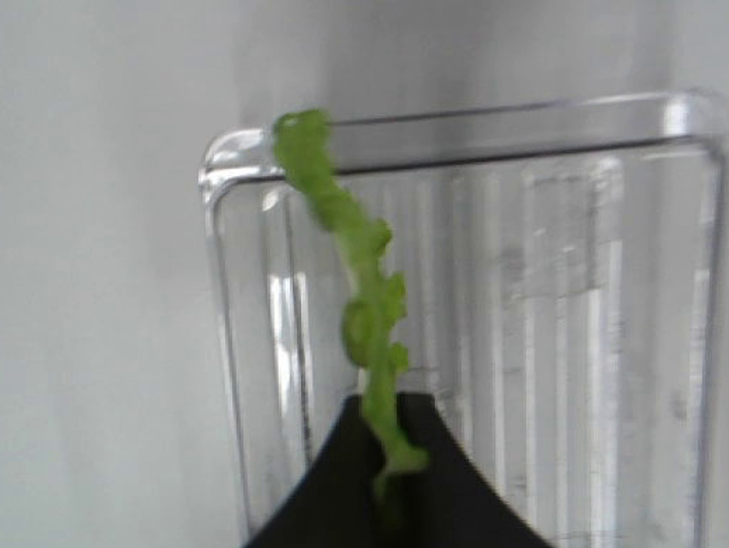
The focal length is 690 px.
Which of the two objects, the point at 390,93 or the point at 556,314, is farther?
the point at 556,314

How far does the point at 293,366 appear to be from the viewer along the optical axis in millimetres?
235

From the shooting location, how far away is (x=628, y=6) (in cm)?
21.3

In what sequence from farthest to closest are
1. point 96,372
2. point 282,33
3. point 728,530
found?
point 728,530 > point 96,372 > point 282,33

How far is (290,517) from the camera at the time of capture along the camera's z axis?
0.081 m

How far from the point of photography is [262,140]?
0.712ft

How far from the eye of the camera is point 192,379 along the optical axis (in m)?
0.234

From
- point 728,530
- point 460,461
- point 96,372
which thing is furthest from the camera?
point 728,530

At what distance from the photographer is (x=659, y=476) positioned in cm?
25.5

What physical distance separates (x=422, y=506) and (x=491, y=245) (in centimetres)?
15.6

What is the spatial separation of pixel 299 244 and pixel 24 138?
3.44 inches

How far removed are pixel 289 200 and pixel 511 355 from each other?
9.3 centimetres

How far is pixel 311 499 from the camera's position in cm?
8.5

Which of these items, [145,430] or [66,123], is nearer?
[66,123]

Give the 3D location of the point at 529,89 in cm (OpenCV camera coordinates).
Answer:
(5.2, -5.8, 21.8)

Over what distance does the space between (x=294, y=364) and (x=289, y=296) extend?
0.077 ft

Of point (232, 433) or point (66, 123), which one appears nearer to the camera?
point (66, 123)

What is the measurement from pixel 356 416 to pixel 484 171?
5.30 inches

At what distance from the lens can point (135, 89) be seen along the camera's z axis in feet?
0.692

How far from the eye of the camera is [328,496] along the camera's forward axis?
0.085m

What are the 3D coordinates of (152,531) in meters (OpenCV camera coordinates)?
(-0.073, 0.089, 0.246)

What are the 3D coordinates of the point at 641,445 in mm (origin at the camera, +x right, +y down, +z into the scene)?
(100, 62, 250)

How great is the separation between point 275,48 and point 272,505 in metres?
0.153
